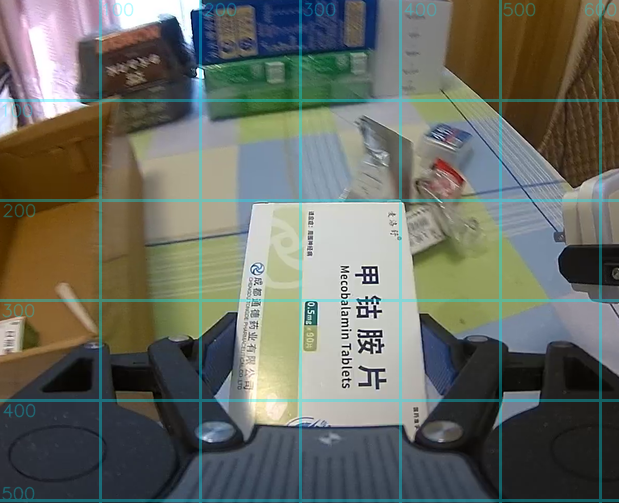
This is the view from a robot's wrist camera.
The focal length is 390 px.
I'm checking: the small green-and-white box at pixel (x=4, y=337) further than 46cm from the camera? Nope.
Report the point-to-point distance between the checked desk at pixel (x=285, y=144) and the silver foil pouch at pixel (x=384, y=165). 18cm.
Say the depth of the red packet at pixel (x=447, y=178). 42cm.
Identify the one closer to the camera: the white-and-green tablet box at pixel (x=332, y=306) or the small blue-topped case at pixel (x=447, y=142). The white-and-green tablet box.
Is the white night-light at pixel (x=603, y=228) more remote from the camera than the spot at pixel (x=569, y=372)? Yep.
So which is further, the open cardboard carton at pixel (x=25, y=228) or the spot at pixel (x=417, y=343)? The open cardboard carton at pixel (x=25, y=228).
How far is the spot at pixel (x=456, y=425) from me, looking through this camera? 6cm.
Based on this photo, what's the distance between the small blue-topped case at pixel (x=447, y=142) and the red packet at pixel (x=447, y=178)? 6cm.
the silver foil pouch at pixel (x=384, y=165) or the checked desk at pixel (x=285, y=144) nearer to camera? The silver foil pouch.
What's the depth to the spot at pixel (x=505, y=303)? 34cm.
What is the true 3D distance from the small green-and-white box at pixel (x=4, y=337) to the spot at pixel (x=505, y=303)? 49cm.
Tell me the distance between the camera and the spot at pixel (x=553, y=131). 87cm.
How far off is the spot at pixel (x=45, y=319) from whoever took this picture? 34cm.
